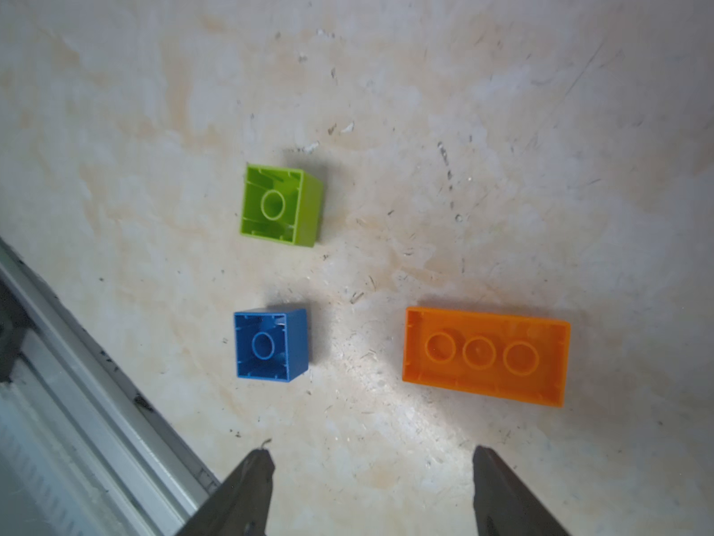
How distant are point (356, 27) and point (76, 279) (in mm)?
250

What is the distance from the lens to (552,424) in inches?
4.76

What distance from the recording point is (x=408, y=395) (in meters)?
0.144

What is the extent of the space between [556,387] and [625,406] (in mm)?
31

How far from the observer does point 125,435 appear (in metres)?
0.220

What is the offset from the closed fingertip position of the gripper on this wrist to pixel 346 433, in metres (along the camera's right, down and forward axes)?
(-0.011, 0.027, 0.064)

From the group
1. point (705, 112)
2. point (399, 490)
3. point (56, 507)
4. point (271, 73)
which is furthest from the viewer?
point (56, 507)

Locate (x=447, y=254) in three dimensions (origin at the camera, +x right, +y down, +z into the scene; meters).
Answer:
(0.042, -0.005, 0.137)

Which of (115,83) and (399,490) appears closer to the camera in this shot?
(399,490)

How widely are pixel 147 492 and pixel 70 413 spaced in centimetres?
9.2

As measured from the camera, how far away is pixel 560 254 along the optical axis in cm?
12.0

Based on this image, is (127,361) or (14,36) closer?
(127,361)

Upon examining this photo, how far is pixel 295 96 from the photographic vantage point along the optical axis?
0.164 meters

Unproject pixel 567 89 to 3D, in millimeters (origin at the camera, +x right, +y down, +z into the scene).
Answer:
(85, -66, 119)

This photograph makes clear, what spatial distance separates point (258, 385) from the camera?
6.95 inches

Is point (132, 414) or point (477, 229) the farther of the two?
point (132, 414)

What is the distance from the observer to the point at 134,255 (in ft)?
0.690

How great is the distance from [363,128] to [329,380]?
121 millimetres

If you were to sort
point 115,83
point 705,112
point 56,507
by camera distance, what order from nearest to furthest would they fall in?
point 705,112 → point 115,83 → point 56,507

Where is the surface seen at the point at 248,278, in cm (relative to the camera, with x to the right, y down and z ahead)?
(-6.2, 0.7, 17.7)

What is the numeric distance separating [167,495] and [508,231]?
260mm

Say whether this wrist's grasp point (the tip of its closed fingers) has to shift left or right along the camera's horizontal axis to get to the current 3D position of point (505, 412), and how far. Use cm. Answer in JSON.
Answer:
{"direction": "right", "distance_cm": 6.1}

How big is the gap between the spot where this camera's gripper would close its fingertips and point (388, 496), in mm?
79

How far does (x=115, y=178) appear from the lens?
0.705ft

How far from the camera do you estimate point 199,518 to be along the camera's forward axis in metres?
0.066

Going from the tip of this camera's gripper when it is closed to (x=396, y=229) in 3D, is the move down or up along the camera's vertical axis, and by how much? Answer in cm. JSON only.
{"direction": "up", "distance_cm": 7.2}

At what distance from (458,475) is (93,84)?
12.47 inches
